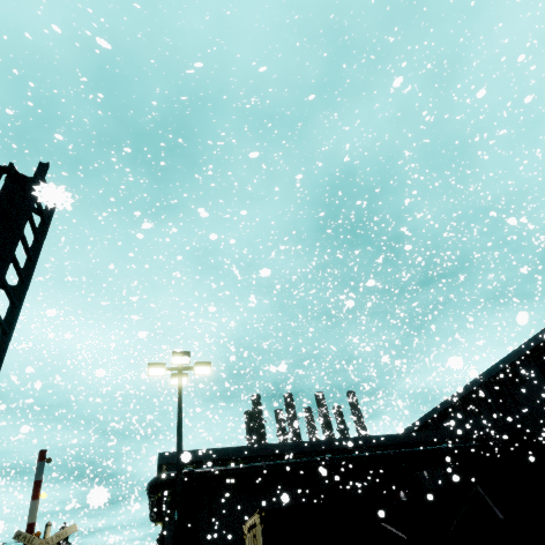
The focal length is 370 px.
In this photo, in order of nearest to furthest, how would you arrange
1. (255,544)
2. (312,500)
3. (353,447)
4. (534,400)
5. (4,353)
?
(4,353) → (255,544) → (312,500) → (353,447) → (534,400)

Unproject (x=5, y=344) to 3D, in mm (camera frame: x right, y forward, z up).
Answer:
(-3766, 5085, -1024)

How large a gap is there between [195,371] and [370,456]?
18890 mm

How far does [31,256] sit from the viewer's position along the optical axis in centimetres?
607

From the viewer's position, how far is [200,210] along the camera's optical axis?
199 inches

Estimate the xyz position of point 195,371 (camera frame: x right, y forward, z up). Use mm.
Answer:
(-3130, 14747, -4023)

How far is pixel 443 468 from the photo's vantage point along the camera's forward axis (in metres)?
21.0

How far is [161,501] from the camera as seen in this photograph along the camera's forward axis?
26.6m

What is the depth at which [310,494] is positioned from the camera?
25.9m

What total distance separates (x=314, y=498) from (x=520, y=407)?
21.1 meters

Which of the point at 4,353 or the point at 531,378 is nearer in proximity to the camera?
the point at 4,353

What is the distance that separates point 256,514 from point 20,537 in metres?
8.00

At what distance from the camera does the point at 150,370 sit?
1414 cm

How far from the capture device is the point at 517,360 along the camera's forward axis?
108 feet

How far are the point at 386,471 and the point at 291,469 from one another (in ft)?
26.4

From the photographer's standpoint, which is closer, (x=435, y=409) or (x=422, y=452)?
(x=422, y=452)

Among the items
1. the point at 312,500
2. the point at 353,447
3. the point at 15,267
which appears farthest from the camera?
the point at 353,447

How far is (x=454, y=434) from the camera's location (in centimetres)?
3074

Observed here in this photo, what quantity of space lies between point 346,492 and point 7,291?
27901 millimetres

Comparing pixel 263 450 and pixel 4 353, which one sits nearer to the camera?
pixel 4 353

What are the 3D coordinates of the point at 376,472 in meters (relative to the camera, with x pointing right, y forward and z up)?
(7.93, 27.81, -15.34)

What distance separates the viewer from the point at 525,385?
108 ft

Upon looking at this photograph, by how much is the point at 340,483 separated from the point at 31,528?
20997mm
